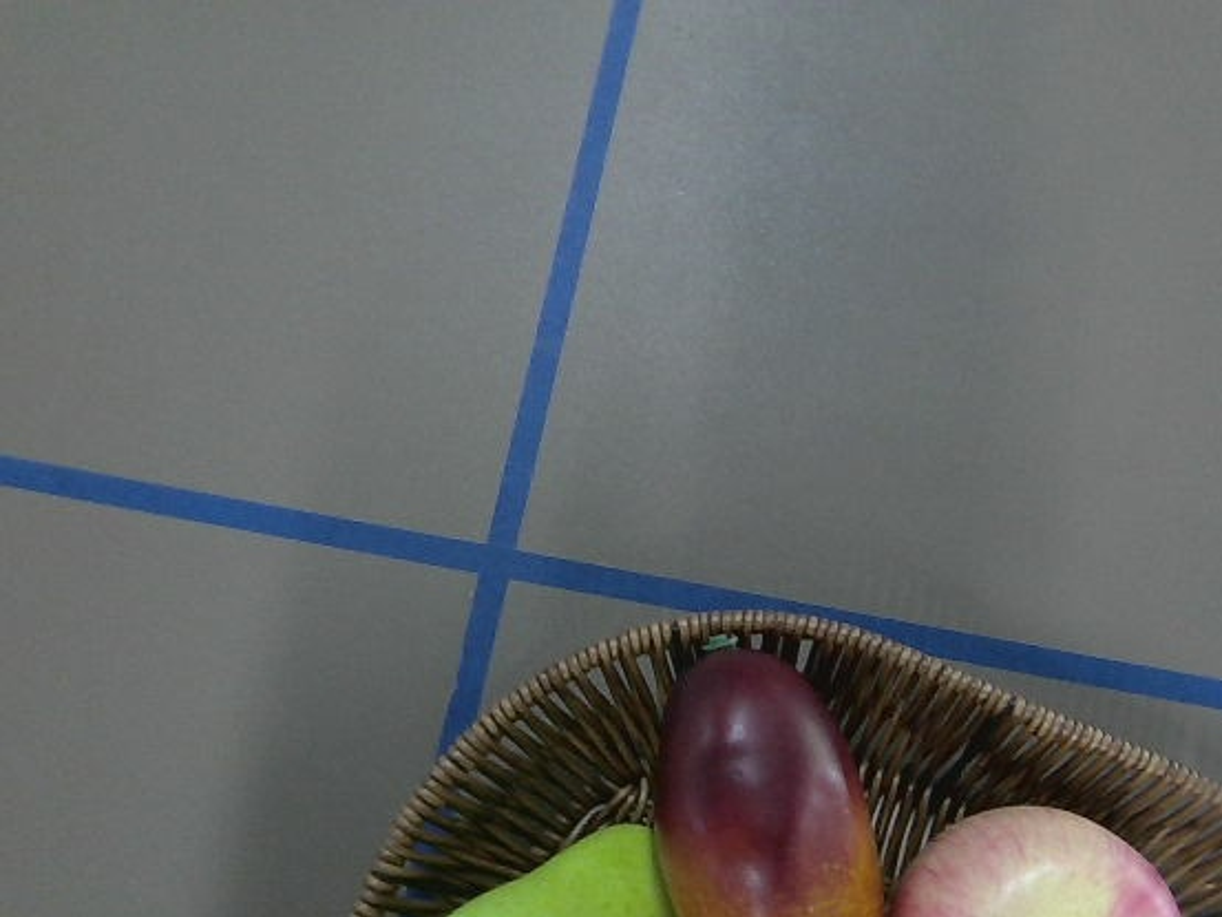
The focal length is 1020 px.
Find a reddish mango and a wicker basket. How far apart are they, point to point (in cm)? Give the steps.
Reddish mango: at (767, 856), depth ≈ 26.4 cm
Wicker basket: at (553, 767), depth ≈ 31.9 cm
Offset in the image plane ≈ 6.5 cm
Depth offset = 31.9 - 26.4 = 5.5 cm
Distance = √(offset in the image plane² + depth offset²) = √(6.5² + 5.5²) = 8.5 cm
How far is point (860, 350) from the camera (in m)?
0.366
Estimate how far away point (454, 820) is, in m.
0.301
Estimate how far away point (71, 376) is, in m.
0.350
